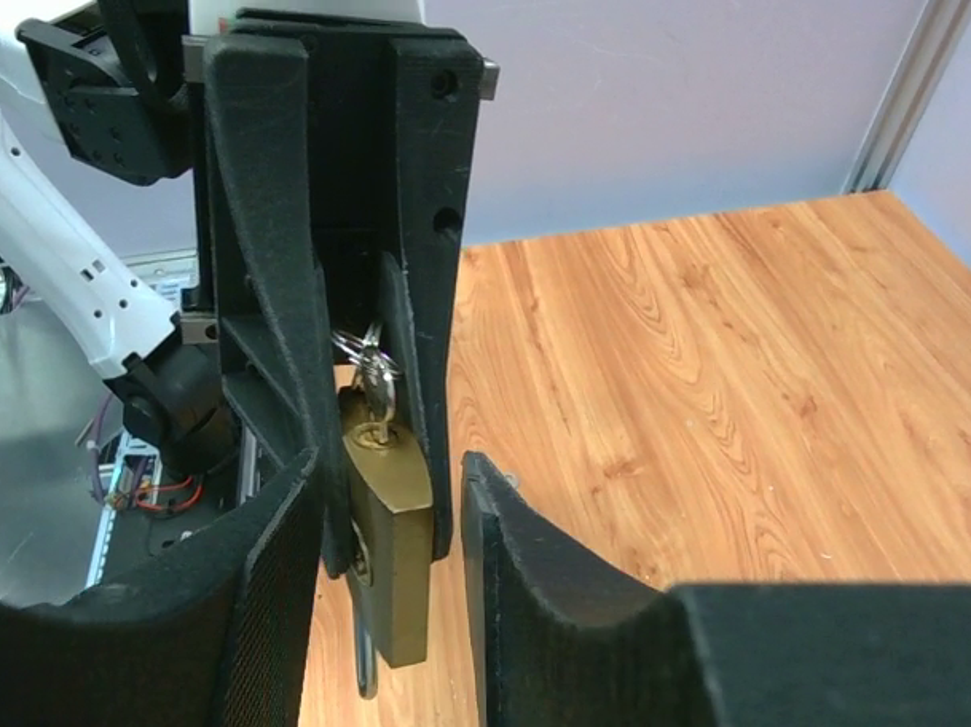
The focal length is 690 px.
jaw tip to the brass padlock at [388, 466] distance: 0.2 in
